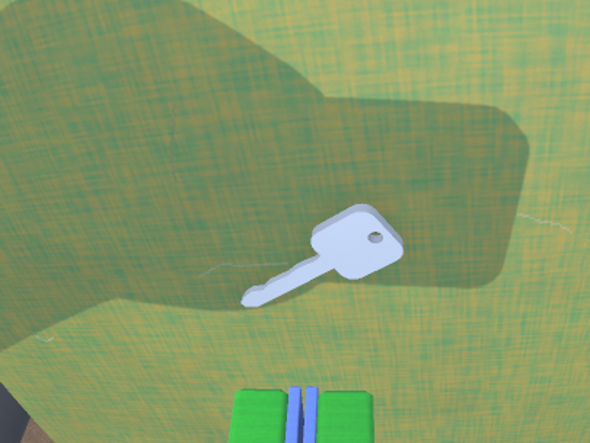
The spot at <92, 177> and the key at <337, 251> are 7 centimetres apart.
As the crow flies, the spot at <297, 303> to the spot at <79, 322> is 8 centimetres.
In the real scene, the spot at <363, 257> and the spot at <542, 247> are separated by 5 centimetres, point to point.
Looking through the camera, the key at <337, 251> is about 16 centimetres away.
